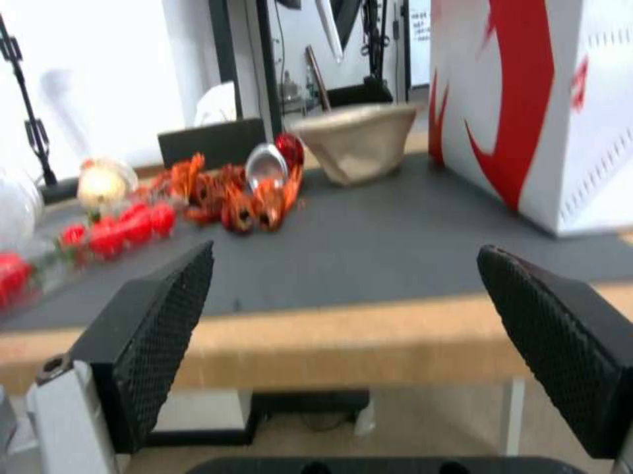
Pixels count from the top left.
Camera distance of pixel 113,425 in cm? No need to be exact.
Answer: 7
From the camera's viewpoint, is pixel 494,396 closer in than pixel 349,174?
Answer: no
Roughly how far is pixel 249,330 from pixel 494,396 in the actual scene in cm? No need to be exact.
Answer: 121
